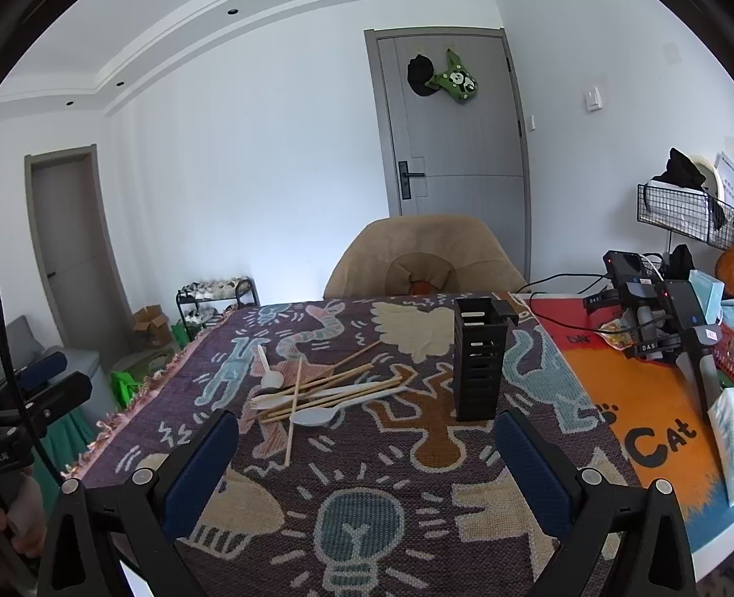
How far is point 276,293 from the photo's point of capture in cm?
213.4

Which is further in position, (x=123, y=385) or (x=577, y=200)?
(x=123, y=385)

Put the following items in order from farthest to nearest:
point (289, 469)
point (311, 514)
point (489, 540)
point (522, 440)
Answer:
point (289, 469)
point (311, 514)
point (489, 540)
point (522, 440)

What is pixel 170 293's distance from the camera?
2.286m

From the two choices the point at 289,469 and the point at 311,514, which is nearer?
the point at 311,514

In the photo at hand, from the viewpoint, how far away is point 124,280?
7.390 ft

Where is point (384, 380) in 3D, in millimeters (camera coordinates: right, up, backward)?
(24, -113, -416)

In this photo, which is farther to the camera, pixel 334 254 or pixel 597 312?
pixel 334 254

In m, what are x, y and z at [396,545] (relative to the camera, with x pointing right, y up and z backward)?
(0.025, -0.200, -0.188)

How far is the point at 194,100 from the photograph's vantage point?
5.360ft

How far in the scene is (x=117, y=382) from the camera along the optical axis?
4.394 feet

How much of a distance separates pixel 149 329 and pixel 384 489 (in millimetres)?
2773

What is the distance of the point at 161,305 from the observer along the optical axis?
2.359 meters

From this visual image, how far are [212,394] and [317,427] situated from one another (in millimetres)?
200

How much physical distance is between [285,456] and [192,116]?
7.823 ft

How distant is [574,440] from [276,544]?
0.320 m

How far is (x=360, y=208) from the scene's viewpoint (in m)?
1.828

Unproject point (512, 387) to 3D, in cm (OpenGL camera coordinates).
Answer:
(19.1, -11.3, -35.7)

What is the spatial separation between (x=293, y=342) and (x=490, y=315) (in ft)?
1.194

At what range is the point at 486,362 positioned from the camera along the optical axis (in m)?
0.288

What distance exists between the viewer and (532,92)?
1.202 meters

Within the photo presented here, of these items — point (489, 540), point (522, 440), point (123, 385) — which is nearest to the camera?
point (522, 440)

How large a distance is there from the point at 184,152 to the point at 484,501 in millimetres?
2509
